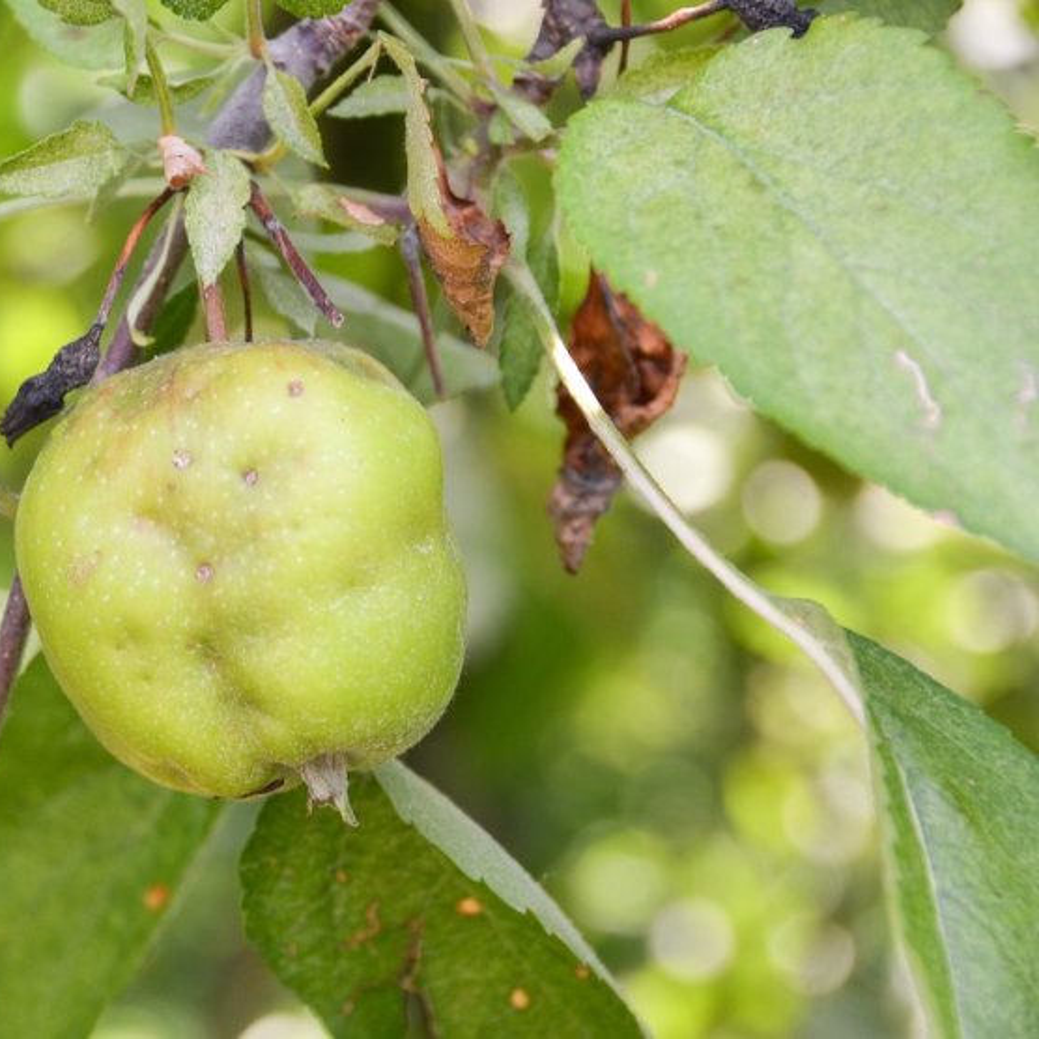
How wide do my fingers need to spread to hold the unripe fruit? No need to be exact. Write numbers in words. Four centimetres
